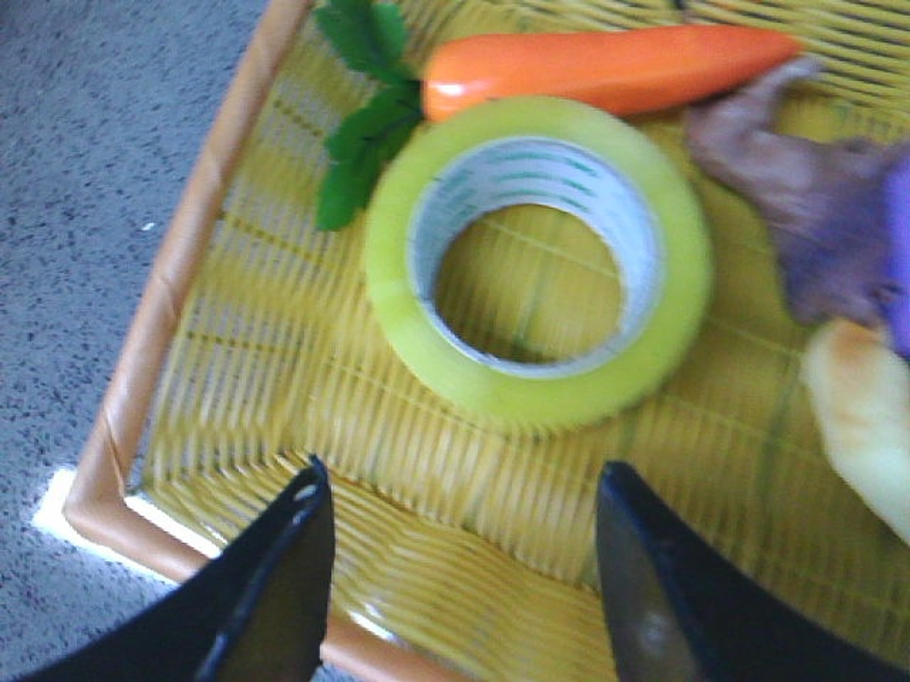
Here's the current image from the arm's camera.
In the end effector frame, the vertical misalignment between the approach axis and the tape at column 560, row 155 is 4.1 centimetres up.
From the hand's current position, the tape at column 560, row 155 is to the right.
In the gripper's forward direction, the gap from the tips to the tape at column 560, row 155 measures 15.0 centimetres.
